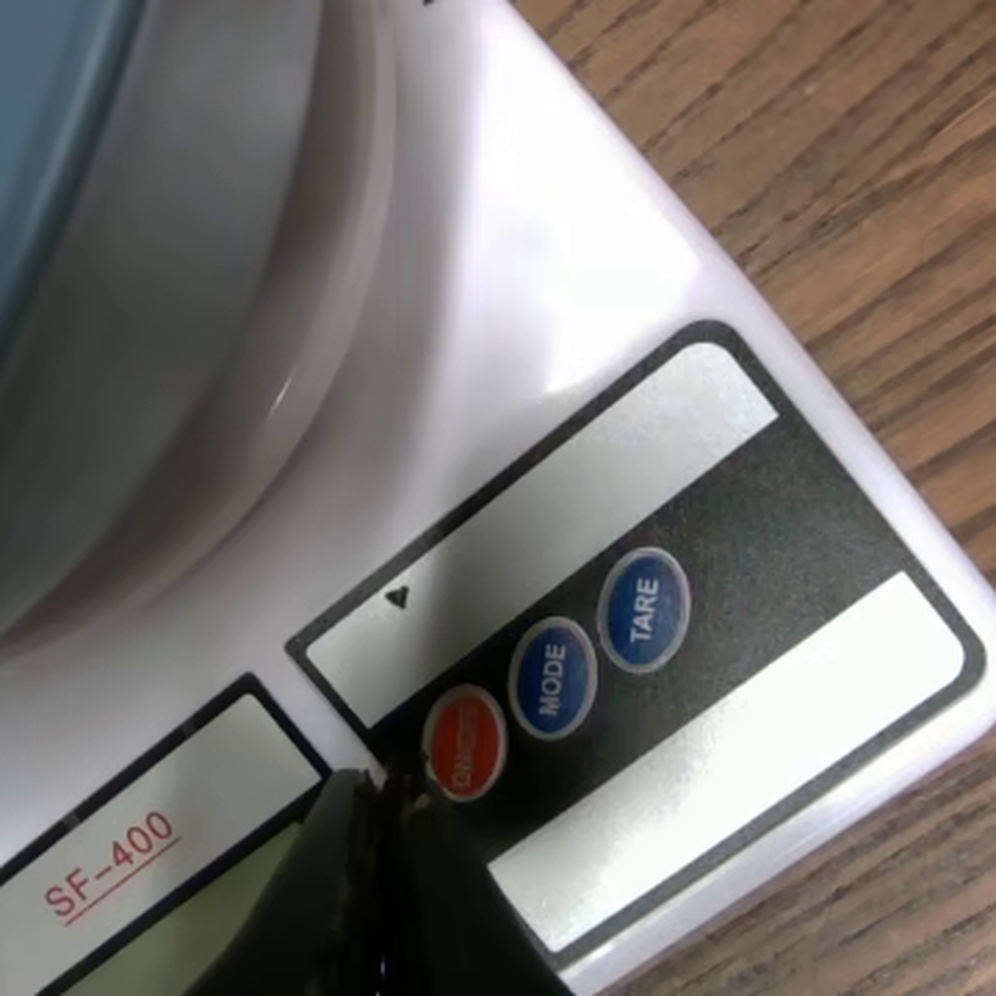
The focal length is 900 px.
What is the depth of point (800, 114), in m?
0.13
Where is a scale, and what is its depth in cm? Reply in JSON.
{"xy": [670, 474], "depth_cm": 11.0}
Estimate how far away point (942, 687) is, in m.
0.11
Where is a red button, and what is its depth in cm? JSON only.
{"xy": [460, 745], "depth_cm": 11.6}
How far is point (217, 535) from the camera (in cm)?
11.7
